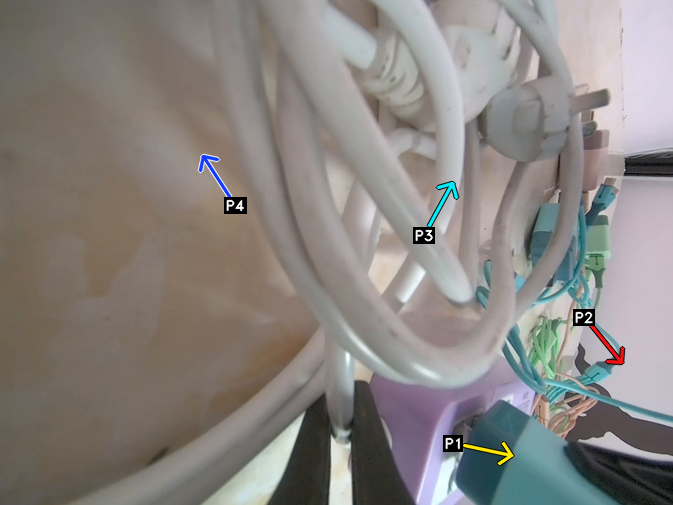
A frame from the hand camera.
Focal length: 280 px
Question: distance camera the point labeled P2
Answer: About 0.604 m.

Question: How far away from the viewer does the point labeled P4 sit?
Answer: That's 0.060 m.

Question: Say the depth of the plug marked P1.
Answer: Somewhere near 0.095 m.

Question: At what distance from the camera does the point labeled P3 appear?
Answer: Looks like 0.072 m.

